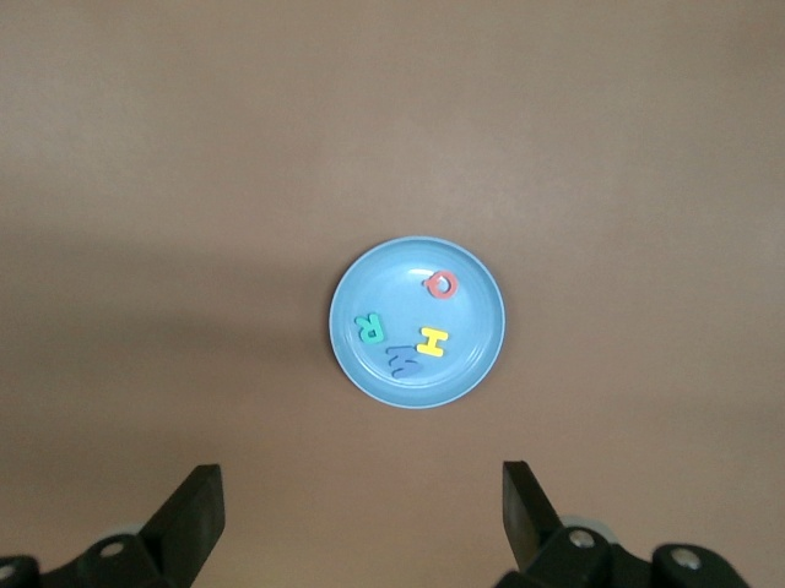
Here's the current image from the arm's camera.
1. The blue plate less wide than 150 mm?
no
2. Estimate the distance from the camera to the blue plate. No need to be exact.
551 mm
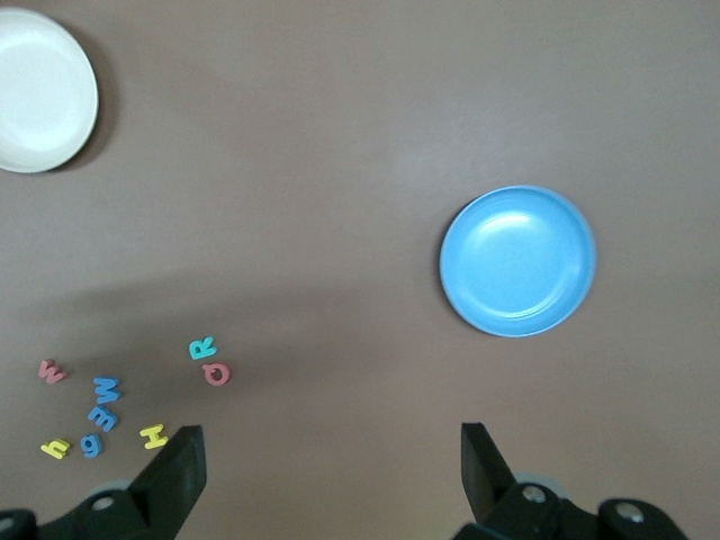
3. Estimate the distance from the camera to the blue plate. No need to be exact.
573 mm
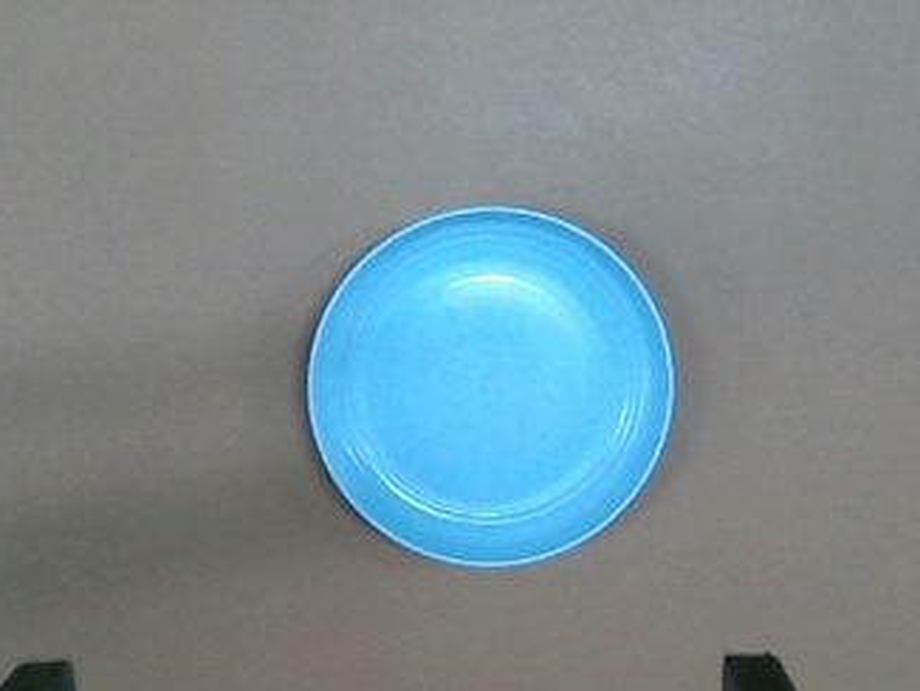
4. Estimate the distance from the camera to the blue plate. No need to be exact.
610 mm
